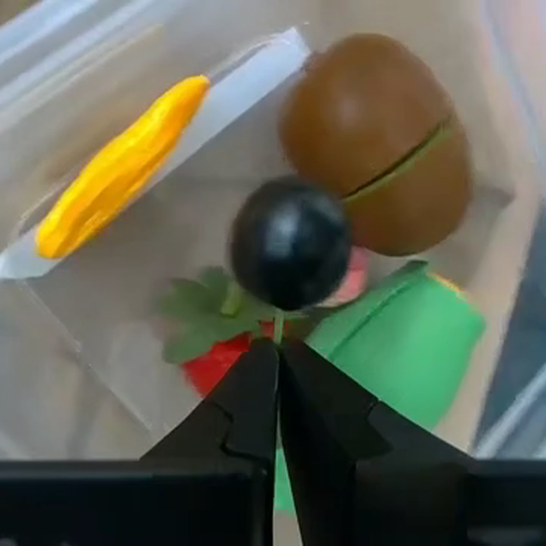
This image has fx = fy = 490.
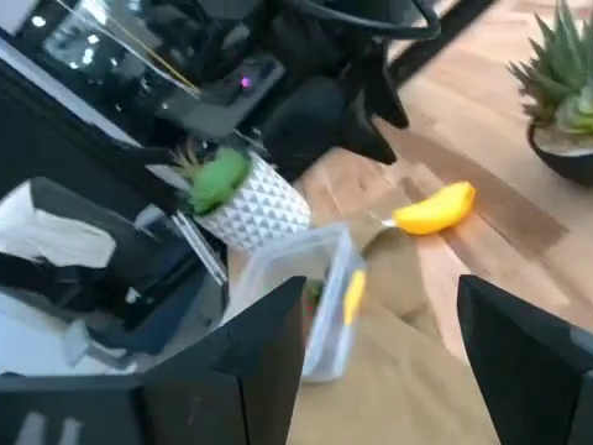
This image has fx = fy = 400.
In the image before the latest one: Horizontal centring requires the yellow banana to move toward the right.
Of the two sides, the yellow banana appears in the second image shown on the right.
